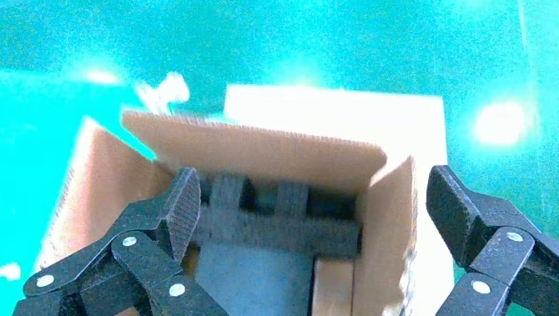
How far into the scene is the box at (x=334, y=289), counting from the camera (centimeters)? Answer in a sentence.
The picture puts the box at (x=334, y=289) at a depth of 40.3 cm.
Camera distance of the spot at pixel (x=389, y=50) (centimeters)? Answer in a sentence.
The distance between the lens and the spot at pixel (x=389, y=50) is 47.1 cm.
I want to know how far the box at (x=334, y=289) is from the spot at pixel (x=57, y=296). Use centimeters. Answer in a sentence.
In the real scene, the box at (x=334, y=289) and the spot at pixel (x=57, y=296) are separated by 35.8 cm, point to point.
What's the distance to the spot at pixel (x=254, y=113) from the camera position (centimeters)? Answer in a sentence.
From the lens, the spot at pixel (x=254, y=113) is about 46.1 cm away.
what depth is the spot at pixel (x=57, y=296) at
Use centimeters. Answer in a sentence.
The range from the camera to the spot at pixel (x=57, y=296) is 8.4 cm.
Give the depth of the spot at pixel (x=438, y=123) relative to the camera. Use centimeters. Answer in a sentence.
The picture puts the spot at pixel (x=438, y=123) at a depth of 44.6 cm.
